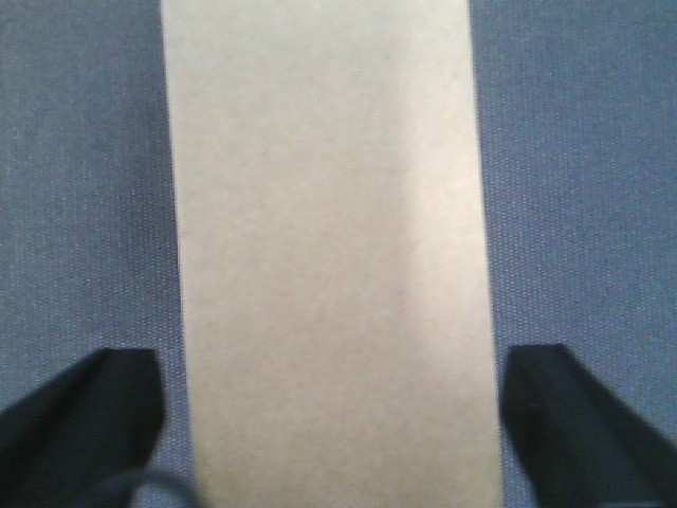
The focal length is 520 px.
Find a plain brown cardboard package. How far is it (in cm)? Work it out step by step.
Location: (329, 255)
Edges: (181, 264), (484, 243)
Apparent span = √((484 - 181)² + (264 - 243)²) = 304 px
Physical span ≈ 5.2 cm
Distance = focal length · physical span / apparent span = 520 · 5.2 / 304 = 8.9 cm
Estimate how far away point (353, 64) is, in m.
0.09
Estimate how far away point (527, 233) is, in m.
0.24
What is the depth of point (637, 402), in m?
0.23
